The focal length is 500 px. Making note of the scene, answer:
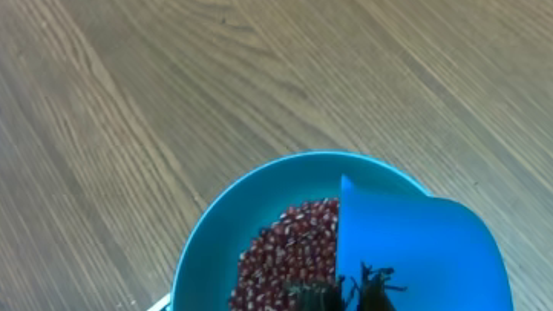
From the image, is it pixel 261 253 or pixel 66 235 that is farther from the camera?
pixel 66 235

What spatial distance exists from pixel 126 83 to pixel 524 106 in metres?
0.34

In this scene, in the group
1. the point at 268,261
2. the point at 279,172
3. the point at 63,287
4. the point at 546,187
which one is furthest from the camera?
the point at 63,287

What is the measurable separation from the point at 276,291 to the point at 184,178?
13.7cm

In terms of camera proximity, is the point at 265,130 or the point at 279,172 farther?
the point at 265,130

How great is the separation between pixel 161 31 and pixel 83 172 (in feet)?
0.46

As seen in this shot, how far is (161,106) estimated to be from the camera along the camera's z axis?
0.45 metres

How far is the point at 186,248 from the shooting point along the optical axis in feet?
0.97

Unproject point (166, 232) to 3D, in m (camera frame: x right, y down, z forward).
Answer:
(-0.084, 0.059, 0.412)

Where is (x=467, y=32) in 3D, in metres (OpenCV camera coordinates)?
(0.167, -0.107, 0.410)

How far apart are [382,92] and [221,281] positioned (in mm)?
198

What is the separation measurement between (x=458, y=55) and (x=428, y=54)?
0.086 feet

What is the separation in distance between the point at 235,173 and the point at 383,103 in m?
0.14

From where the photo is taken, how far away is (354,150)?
1.312 feet

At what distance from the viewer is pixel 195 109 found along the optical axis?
1.439 feet

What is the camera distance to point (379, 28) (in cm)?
42.8

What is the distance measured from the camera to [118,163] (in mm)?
438

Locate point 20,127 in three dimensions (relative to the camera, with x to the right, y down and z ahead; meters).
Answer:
(-0.217, -0.025, 0.466)

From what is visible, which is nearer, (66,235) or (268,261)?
(268,261)

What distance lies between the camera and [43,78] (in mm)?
477

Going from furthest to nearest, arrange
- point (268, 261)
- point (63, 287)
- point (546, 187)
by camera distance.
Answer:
point (63, 287) > point (546, 187) > point (268, 261)

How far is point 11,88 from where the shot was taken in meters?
0.48

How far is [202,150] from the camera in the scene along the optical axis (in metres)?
0.43
